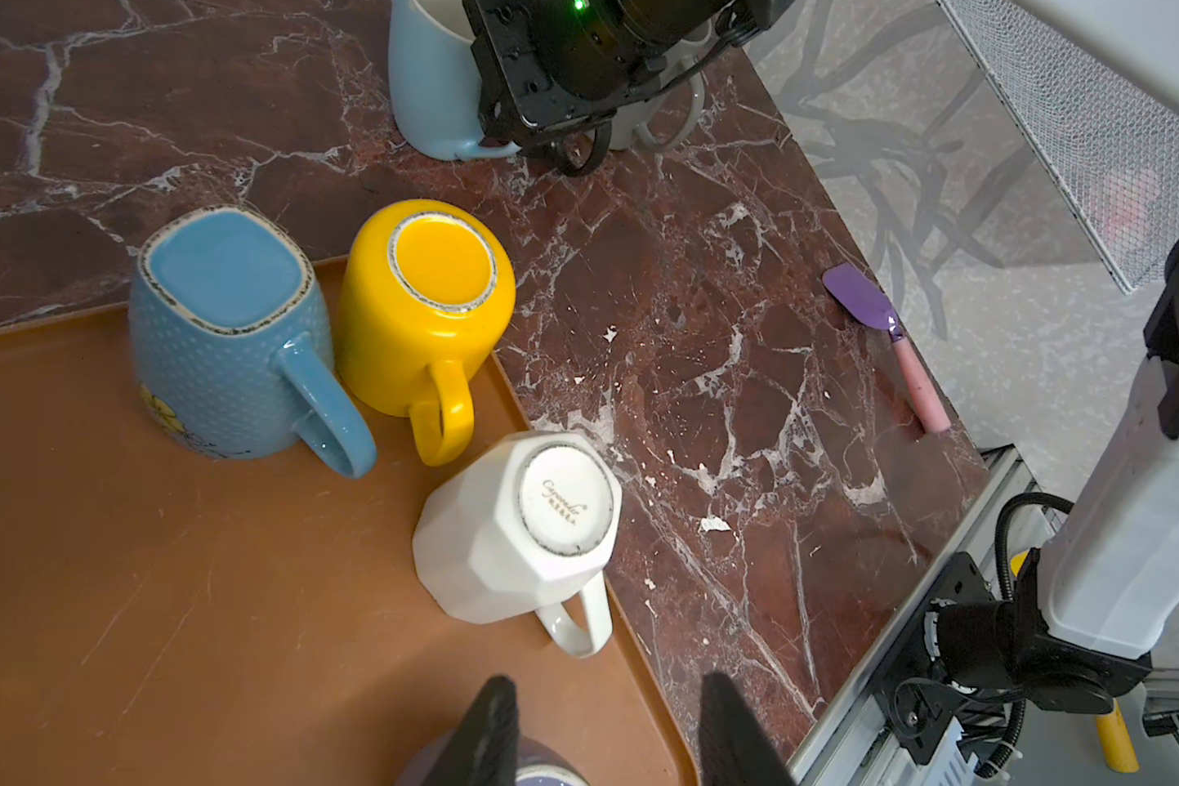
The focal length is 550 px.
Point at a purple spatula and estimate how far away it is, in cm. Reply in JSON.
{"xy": [850, 286], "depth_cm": 61.4}
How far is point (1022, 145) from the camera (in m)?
0.592
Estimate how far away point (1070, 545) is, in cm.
33.9
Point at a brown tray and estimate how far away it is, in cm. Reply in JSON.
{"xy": [180, 661], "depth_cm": 24.3}
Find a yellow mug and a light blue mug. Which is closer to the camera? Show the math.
Yellow mug: at (430, 276), depth ≈ 25.7 cm
Light blue mug: at (228, 314), depth ≈ 20.3 cm
Comparison: 20.3 < 25.7
Closer to the camera: light blue mug
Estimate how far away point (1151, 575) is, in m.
0.308
